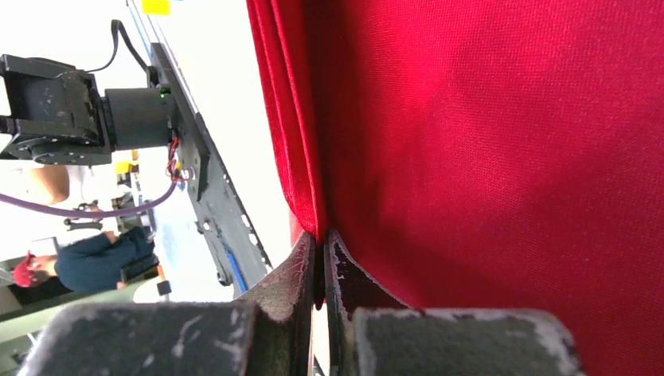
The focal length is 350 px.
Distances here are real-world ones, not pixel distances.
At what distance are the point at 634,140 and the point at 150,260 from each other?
10.284 ft

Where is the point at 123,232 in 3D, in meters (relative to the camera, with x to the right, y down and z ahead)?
(-1.566, 0.333, 2.567)

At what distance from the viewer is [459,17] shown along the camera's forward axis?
0.093 m

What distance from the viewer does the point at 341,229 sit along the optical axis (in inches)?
6.16

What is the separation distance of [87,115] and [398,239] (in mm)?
315

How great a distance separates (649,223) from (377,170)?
0.082 meters

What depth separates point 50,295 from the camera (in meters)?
4.094

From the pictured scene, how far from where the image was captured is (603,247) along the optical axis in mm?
80

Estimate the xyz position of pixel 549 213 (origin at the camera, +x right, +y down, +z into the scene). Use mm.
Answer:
(56, 7, 87)

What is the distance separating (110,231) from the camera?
2.456 m

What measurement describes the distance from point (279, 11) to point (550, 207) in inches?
4.17

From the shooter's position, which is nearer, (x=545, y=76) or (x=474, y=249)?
(x=545, y=76)

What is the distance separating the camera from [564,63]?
0.077 meters

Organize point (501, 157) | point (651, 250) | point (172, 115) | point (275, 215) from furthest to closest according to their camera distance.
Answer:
1. point (172, 115)
2. point (275, 215)
3. point (501, 157)
4. point (651, 250)

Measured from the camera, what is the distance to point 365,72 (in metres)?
0.129

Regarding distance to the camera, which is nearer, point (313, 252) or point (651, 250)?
point (651, 250)

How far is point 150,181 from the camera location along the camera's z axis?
67.4cm

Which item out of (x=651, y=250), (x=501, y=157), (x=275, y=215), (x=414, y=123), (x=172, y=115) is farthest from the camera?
(x=172, y=115)

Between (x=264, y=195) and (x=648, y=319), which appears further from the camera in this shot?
(x=264, y=195)

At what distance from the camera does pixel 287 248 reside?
21.4 cm

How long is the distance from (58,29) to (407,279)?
0.660 metres

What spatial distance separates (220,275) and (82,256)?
265.2 cm

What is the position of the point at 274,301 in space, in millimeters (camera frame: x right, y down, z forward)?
(-13, 25, 76)
